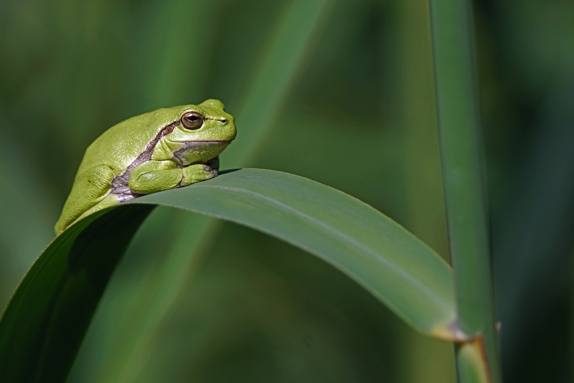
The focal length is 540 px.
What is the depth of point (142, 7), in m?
0.106
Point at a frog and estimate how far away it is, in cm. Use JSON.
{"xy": [149, 157], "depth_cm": 10.7}
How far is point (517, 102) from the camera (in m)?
0.115
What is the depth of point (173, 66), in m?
0.098
